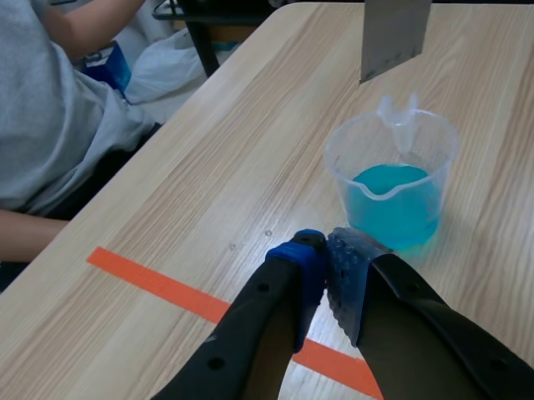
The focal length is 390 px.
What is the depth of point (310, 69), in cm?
52.1
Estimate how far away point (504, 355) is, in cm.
6.8
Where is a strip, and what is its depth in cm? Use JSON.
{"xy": [348, 370], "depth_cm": 27.4}
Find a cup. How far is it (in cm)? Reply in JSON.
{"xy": [388, 158], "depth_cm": 33.9}
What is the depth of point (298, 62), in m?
0.538
